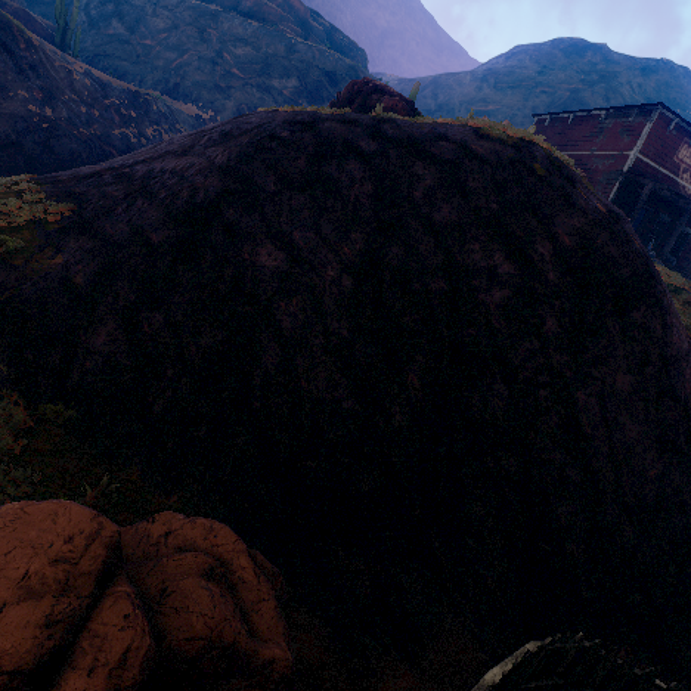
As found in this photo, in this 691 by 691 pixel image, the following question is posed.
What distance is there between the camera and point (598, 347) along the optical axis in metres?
9.57

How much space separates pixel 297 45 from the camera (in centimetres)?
4926

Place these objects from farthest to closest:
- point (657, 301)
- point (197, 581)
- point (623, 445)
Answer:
point (657, 301), point (623, 445), point (197, 581)

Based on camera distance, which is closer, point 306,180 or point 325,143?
point 306,180

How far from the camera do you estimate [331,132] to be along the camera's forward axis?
13325mm

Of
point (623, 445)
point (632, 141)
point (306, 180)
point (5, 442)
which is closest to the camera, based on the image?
point (5, 442)

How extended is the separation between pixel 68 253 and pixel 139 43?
47.9 metres

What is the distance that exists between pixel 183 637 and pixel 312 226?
907cm

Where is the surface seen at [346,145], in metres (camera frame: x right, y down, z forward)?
(-0.04, -5.17, 12.74)

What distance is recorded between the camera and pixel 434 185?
11335 millimetres

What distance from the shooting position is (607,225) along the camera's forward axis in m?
10.7

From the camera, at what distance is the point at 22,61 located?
83.1ft

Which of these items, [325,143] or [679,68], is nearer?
[325,143]

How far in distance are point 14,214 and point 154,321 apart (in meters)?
5.25

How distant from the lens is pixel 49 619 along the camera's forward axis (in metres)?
2.73

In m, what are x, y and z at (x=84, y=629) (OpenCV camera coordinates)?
(-1.68, 1.83, 2.82)

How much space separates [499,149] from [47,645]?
12.7 metres

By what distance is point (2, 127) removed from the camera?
21.3m

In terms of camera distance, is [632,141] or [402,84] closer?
[632,141]

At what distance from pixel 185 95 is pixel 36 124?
941 inches

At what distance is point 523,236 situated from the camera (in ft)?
33.9

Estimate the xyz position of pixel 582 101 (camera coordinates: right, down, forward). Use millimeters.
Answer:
(27466, -28354, 59287)

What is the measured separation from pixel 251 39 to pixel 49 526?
2153 inches
